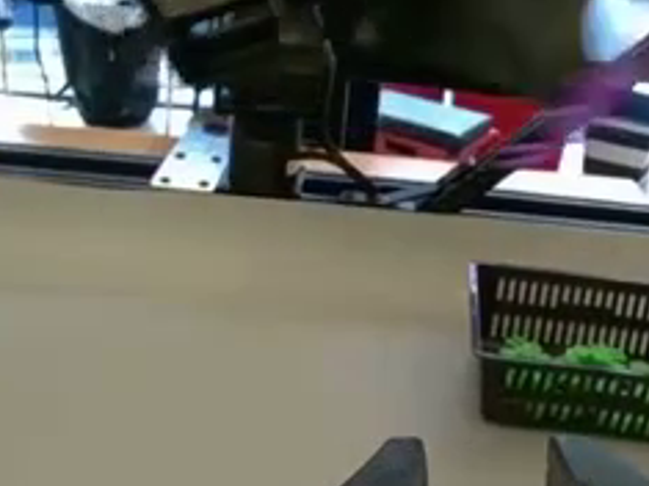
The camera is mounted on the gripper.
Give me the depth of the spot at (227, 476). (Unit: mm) approximately 444 mm
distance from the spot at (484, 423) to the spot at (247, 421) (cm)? approximately 13 cm
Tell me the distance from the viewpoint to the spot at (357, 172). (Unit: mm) approximately 727 mm
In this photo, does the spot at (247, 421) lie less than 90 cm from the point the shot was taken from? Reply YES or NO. YES
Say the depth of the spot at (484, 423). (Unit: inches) approximately 20 in
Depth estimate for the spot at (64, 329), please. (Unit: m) approximately 0.55 m
